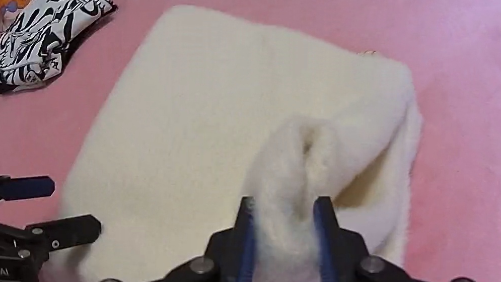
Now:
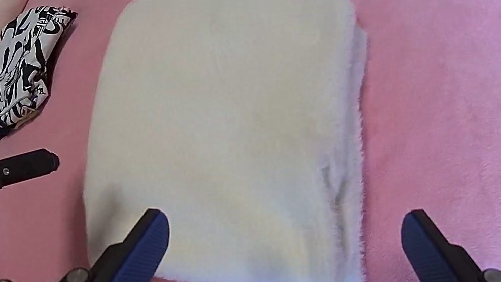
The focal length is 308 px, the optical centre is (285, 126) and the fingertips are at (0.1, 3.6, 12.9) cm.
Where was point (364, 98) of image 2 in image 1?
[413, 186]
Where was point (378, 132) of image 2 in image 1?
[423, 223]
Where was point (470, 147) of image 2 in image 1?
out of view
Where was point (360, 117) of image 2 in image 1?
[408, 203]
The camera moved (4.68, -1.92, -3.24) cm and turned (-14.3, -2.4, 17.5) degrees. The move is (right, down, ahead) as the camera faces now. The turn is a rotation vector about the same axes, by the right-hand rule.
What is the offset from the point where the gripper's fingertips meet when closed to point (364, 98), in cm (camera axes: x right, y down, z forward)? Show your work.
In image 1: (413, 186)
Lens distortion: too large to triangulate
Estimated depth ≈ 26.7 cm
Right of the camera ≈ 7.0 cm
Down from the camera ≈ -2.4 cm
Offset = (right, down, depth) − fingertips = (7.0, -2.4, 26.7) − (0.1, 3.6, 12.9) = (6.9, -6.0, 13.8) cm
If I closed now, would that point be between the fingertips? no
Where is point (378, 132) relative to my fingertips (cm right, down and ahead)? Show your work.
In image 1: (423, 223)
Lens distortion: too large to triangulate
Estimated depth ≈ 25.2 cm
Right of the camera ≈ 7.9 cm
Down from the camera ≈ 0.5 cm
Offset = (right, down, depth) − fingertips = (7.9, 0.5, 25.2) − (0.1, 3.6, 12.9) = (7.8, -3.1, 12.3) cm
If I closed now, would that point be between the fingertips? no
